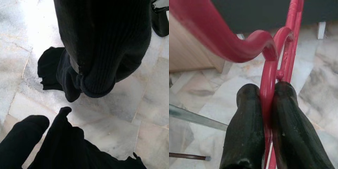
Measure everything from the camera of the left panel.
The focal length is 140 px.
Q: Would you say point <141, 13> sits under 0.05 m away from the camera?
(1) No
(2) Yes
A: (1)
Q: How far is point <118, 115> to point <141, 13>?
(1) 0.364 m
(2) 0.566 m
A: (2)
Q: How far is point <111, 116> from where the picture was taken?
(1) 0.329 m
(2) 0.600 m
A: (2)
